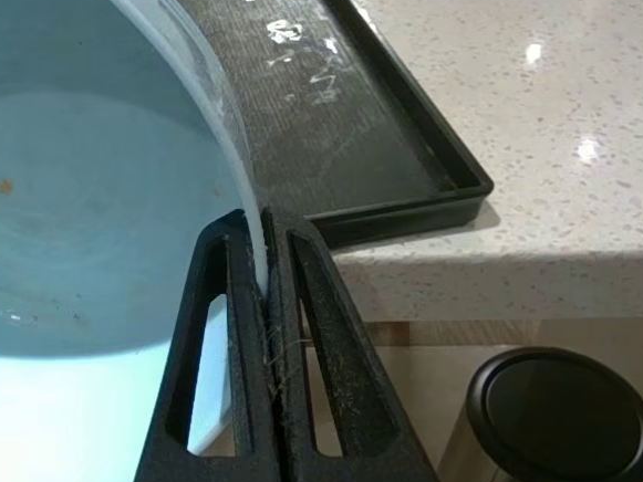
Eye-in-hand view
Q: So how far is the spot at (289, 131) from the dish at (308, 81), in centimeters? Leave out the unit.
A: 4.3
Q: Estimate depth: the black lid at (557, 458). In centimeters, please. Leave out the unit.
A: 83.2
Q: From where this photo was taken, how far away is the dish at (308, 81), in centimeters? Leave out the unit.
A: 35.5
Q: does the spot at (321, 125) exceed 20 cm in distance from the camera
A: yes
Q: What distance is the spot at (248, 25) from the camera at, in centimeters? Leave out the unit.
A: 39.6
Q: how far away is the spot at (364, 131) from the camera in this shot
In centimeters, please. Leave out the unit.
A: 32.7
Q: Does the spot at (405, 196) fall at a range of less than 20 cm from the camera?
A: no
